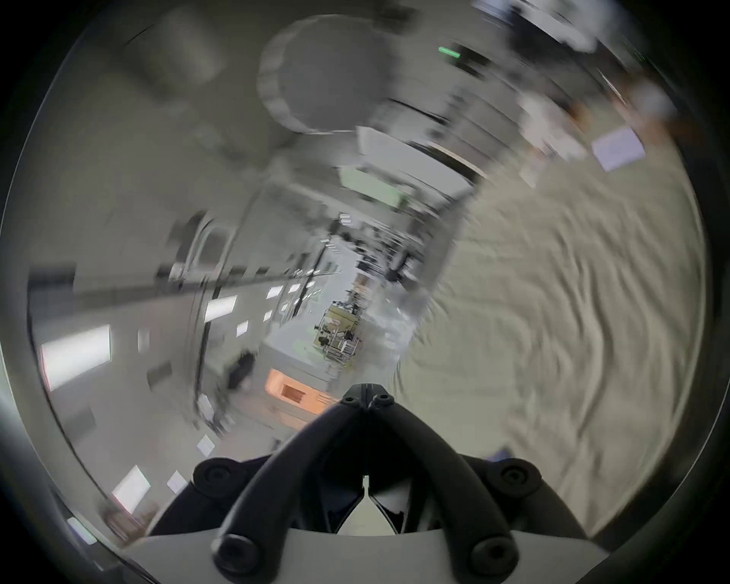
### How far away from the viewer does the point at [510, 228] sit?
approximately 66 centimetres

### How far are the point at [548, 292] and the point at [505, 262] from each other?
approximately 25 centimetres

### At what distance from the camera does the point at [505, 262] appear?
approximately 62 centimetres

